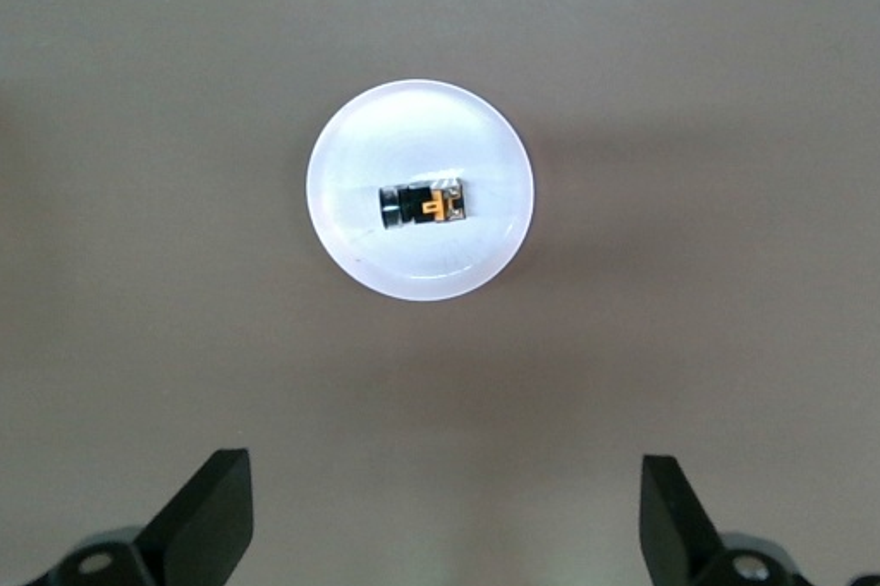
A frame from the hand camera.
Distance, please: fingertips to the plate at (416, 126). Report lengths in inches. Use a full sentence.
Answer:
Measured from the fingertips, the plate at (416, 126) is 16.0 in away.
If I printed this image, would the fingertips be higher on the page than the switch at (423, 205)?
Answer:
No.
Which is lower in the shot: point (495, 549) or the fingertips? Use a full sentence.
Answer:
In the shot, point (495, 549) appears lower than the fingertips.
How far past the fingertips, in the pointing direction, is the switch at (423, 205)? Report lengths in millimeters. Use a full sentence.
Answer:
To be level with the switch at (423, 205), the gripper must still advance 369 mm.
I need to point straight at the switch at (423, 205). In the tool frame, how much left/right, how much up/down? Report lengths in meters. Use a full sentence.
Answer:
The sideways and vertical offset from the gripper's axis to the switch at (423, 205) is 0.042 m to the left and 0.036 m up.
